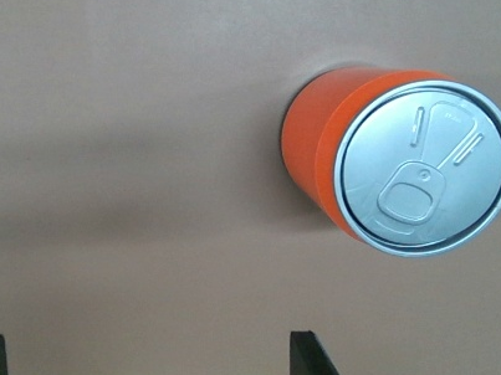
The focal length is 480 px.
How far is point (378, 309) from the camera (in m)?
0.682
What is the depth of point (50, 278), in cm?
68.2
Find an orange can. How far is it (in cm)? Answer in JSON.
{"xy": [403, 153], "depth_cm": 43.7}
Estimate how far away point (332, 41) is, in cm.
60.3
